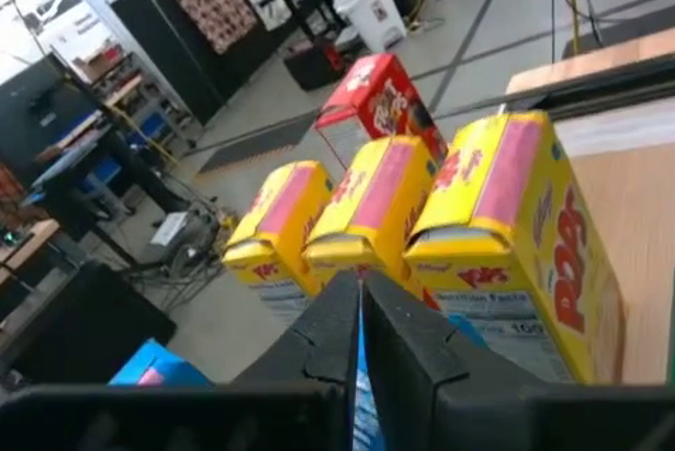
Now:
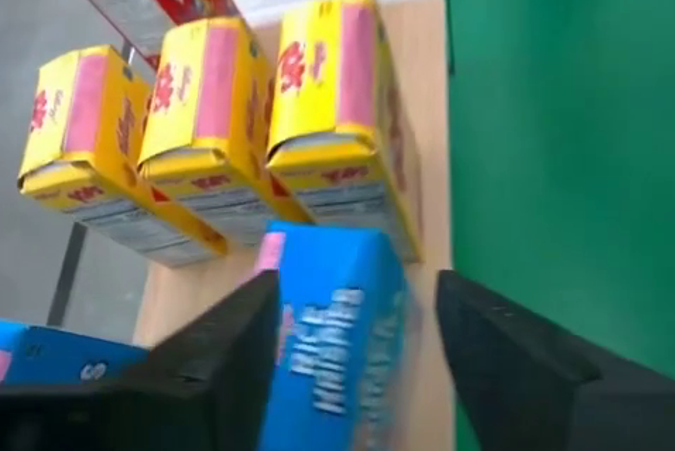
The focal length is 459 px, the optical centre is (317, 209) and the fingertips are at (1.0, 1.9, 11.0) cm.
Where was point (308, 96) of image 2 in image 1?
[453, 193]
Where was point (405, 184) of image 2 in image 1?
[579, 320]
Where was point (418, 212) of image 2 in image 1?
[615, 370]
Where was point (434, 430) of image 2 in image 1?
out of view
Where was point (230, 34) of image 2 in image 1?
[408, 149]
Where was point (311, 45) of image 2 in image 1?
[469, 152]
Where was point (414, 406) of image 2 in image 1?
out of view
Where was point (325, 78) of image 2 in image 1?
[474, 178]
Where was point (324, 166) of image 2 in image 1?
[458, 262]
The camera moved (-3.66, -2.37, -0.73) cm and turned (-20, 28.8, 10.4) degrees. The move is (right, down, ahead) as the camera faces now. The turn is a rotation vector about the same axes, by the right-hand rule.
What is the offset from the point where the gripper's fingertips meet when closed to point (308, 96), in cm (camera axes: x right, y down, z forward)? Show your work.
Same point in image 1: (453, 193)
Lens distortion: small
Corrected for the turn = (453, 193) rotated by (20, -28.8, -10.4) degrees = (196, 18)
Shift in x = 196 - 308 = -112 px
Pixels from centre = 196 - 317 = -121 px
Depth = (focal length × move right - pixels from centre × move ahead) / shift = (459 × (-3.66) - (-121) × (-0.73)) / (-112) = (-1679.94 - 88.33) / (-112) = -1768.27 / (-112) = 15.8 cm
Right of the camera = (x - centre x) × depth / focal length = (308 - 317) × 15.8 / 459 = -0.3 cm
Down from the camera = (y - centre y) × depth / focal length = (96 - 209) × 15.8 / 459 = -3.9 cm
From the fingertips = (right, down, depth) - fingertips = (-0.3, -3.9, 15.8) - (1.0, 1.9, 11.0) = (-1.3, -5.8, 4.8) cm
Would closing now pinch that exact spot? no
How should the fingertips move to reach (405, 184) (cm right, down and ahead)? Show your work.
Same point in image 1: (579, 320)
Lens distortion: small
Corrected for the turn = (579, 320) rotated by (20, -28.8, -10.4) degrees = (322, 129)
Shift in x = 322 - 405 = -83 px
Pixels from centre = 322 - 317 = 5 px
Depth = (focal length × move right - pixels from centre × move ahead) / shift = (459 × (-3.66) - 5 × (-0.73)) / (-83) = (-1679.94 - (-3.65)) / (-83) = -1676.29 / (-83) = 20.2 cm
Right of the camera = (x - centre x) × depth / focal length = (405 - 317) × 20.2 / 459 = 3.9 cm
Down from the camera = (y - centre y) × depth / focal length = (184 - 209) × 20.2 / 459 = -1.1 cm
From the fingertips = (right, down, depth) - fingertips = (3.9, -1.1, 20.2) - (1.0, 1.9, 11.0) = (2.9, -3.0, 9.2) cm
Would closing now pinch that exact spot? no
